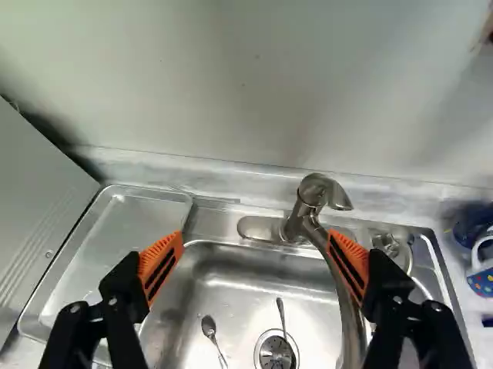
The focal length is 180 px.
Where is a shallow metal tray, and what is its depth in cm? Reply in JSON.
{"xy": [127, 218], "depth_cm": 43.7}
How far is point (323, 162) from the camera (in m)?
0.371
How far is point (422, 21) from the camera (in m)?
0.180
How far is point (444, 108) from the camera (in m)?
0.249
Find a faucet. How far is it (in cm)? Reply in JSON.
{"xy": [319, 191], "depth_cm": 25.5}
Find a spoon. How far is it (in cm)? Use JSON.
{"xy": [209, 330], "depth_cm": 48.8}
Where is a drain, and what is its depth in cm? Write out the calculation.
Position in the image: (273, 353)
Endpoints: (254, 349), (297, 349)
Size in the image = 297 - 254 = 43 px
Actual size: about 11.2 cm
Distance from the camera = focal length * actual size / size in the image = 180 * 11.2 / 43 = 46.9 cm
